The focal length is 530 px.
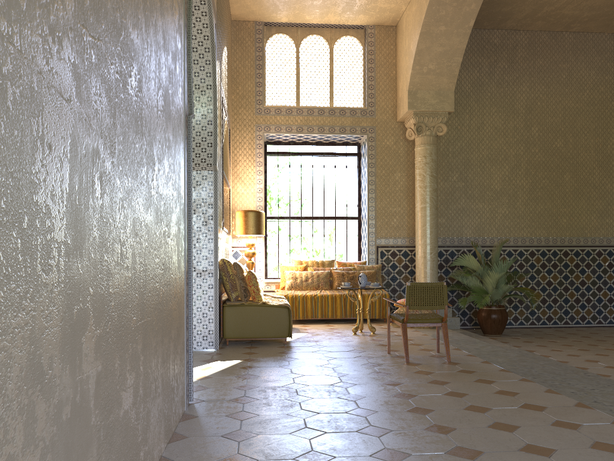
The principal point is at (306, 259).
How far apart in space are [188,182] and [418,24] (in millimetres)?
9155

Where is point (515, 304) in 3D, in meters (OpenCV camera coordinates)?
(5.82, 1.24, 14.84)

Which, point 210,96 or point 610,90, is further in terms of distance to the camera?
point 610,90

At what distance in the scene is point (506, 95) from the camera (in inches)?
585

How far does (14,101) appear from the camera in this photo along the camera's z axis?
1706 mm

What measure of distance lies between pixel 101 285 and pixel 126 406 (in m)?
0.88

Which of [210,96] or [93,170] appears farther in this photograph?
[210,96]

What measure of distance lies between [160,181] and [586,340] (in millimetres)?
11681

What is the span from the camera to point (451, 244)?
578 inches

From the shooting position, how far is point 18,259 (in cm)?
173

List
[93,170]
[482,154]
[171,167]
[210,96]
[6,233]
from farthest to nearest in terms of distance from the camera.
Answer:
[482,154] → [210,96] → [171,167] → [93,170] → [6,233]

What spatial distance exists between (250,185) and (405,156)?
4332 millimetres

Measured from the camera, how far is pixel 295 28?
14.6 m

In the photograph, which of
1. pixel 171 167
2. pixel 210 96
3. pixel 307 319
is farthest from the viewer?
pixel 307 319

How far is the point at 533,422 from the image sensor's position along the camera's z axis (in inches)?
197

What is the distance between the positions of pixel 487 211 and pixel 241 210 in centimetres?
683

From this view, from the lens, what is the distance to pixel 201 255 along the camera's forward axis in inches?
361

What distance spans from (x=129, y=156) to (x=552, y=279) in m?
14.2

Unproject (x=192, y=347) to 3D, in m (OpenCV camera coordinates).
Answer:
(-1.24, 0.95, 5.74)

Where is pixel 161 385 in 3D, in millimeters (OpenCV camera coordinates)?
(-1144, 981, 4177)

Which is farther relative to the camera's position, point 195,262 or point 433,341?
point 433,341

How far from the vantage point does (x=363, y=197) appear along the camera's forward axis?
591 inches

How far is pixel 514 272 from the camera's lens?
13.6 meters
